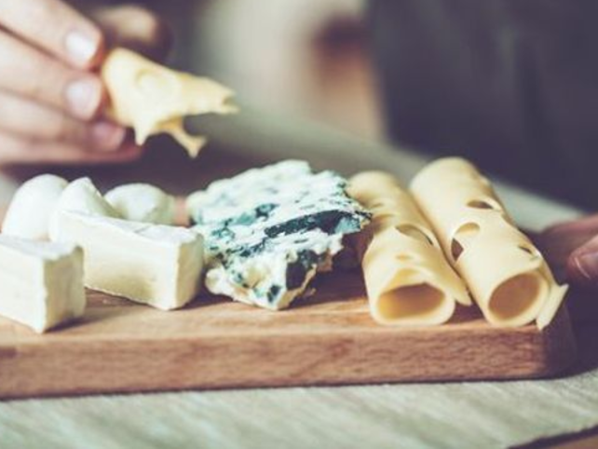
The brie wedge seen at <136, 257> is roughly 35 millimeters across.
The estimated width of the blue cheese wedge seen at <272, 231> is 74 millimeters.
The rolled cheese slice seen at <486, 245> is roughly 34 millimeters across.
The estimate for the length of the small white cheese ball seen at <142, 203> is 35 millimeters.
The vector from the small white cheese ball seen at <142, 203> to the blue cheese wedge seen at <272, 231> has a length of 75 millimeters.
